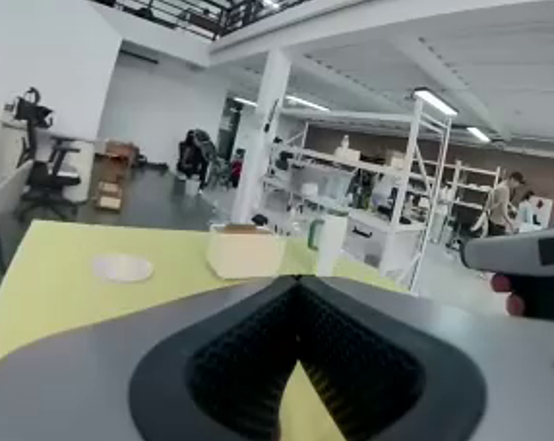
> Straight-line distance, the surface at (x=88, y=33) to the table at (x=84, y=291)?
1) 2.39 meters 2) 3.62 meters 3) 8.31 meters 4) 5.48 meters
2) 3.62 meters
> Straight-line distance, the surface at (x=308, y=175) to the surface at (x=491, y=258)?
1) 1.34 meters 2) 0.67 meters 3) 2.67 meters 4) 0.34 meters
3) 2.67 meters
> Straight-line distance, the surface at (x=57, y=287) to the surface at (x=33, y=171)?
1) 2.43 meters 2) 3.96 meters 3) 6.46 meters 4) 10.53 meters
1) 2.43 meters
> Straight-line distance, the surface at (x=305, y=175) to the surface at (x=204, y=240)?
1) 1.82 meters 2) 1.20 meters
1) 1.82 meters
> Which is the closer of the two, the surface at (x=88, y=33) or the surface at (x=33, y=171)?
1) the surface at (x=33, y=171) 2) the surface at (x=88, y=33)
1) the surface at (x=33, y=171)
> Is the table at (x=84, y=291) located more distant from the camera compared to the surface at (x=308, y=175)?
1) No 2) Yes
1) No
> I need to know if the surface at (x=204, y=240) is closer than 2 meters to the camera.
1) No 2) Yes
2) Yes
